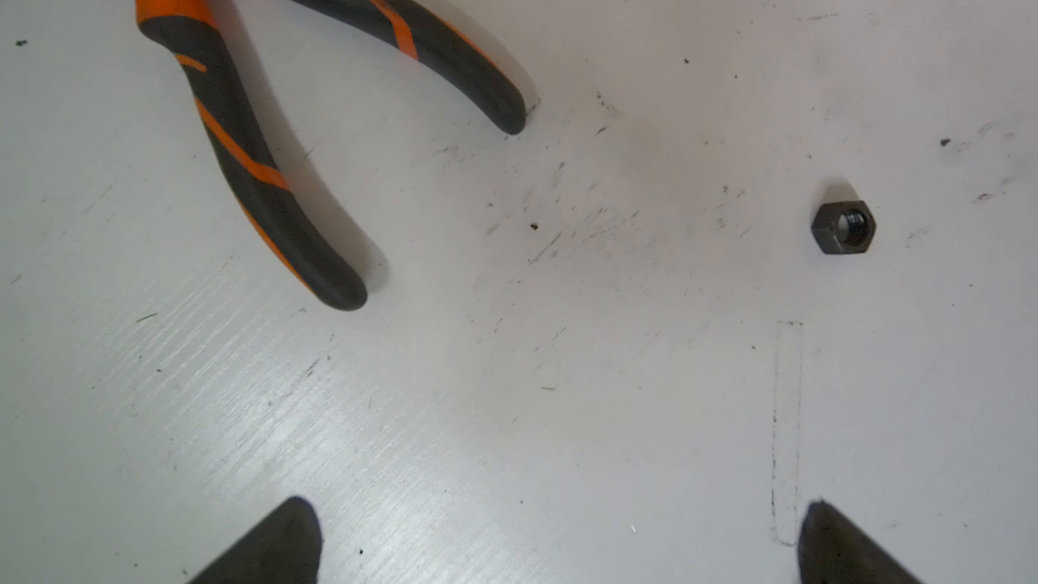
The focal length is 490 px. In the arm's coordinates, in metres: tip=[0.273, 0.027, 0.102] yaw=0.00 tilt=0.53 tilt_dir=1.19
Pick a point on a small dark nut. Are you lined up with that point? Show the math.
Small dark nut: pixel (845, 226)
Where the gripper would land: (503, 403)
Offset right in the picture: about 0.145 m
Offset up in the picture: about 0.064 m
Picture right, in the arm's axes = (cos(yaw), sin(yaw)) = (cos(0.00), sin(0.00)) = (1.000, 0.000)
Picture up, in the arm's axes = (-sin(yaw), cos(yaw)) = (0.000, 1.000)
Move = offset right * picture right + offset up * picture up = 0.145 * (1.000, 0.000) + 0.064 * (0.000, 1.000) = (0.145, 0.064) m
New position = tip + move = (0.273, 0.027) + (0.145, 0.064) = (0.418, 0.091) m
Length of the move = sqrt(0.145^2 + 0.064^2) = 0.158 m
Lined up (within 0.02 m)? 0.158 >= 0.02, so no
